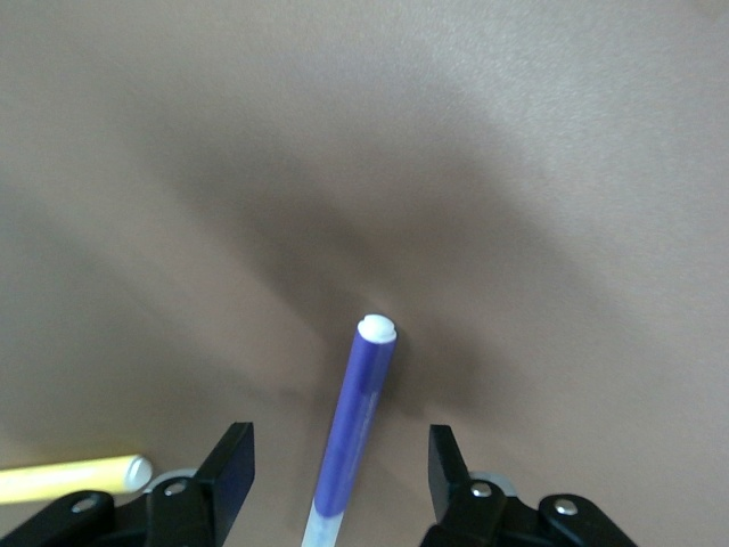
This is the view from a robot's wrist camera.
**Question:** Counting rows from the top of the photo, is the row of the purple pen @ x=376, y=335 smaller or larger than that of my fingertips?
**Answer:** Smaller.

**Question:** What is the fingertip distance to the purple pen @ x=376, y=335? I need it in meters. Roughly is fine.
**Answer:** 0.04 meters.

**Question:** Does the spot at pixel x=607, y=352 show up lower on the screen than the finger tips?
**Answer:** No.

